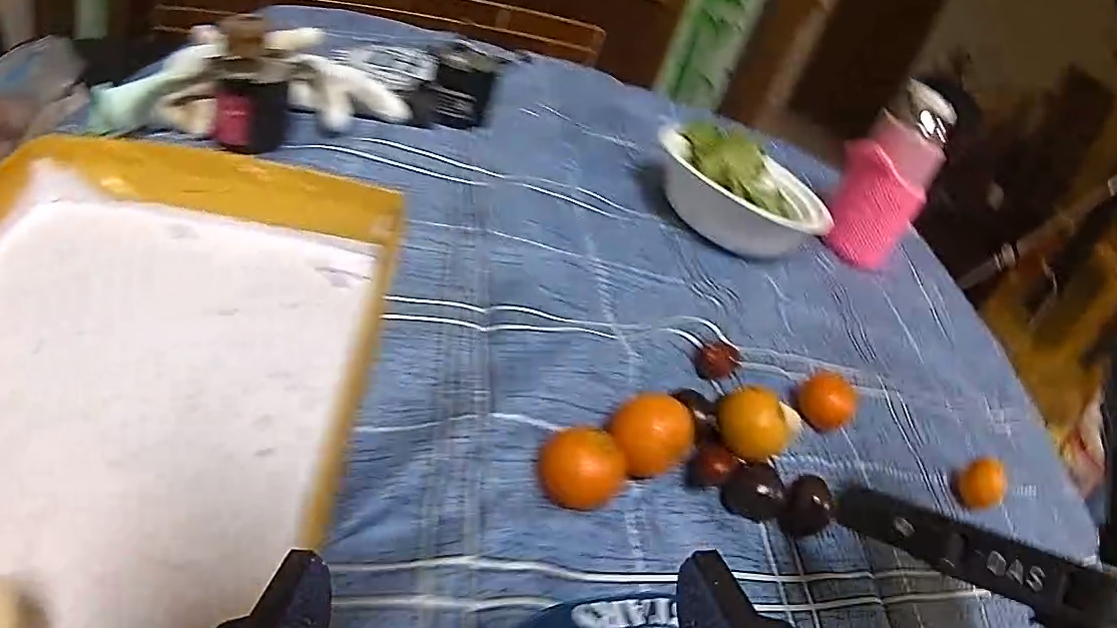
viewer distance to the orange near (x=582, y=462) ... 0.23 metres
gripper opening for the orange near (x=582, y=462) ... 0.03 metres
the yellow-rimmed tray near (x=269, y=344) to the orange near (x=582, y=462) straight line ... 0.14 metres
